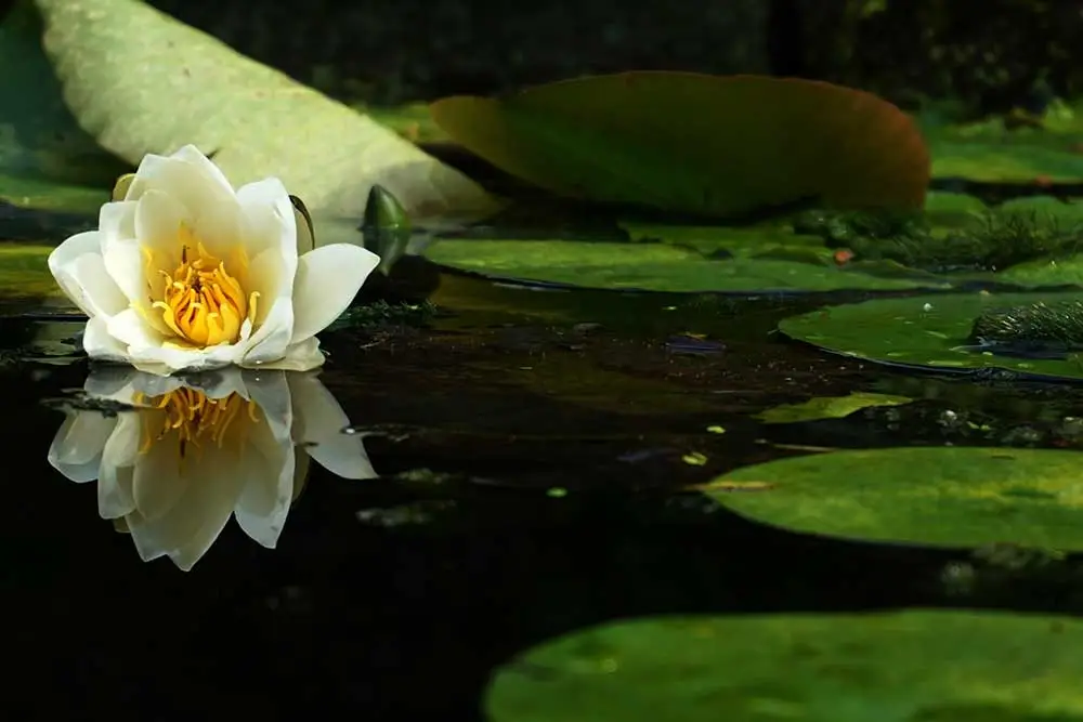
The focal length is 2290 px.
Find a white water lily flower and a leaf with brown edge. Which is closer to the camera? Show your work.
White water lily flower: pixel (205, 272), depth ~ 71.3 cm
Leaf with brown edge: pixel (700, 141), depth ~ 105.7 cm
Comparison: 71.3 < 105.7
Answer: white water lily flower
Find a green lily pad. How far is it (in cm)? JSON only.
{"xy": [680, 261], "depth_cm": 93.3}
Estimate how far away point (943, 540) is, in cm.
55.3
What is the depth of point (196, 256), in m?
0.715
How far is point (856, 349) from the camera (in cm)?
74.6
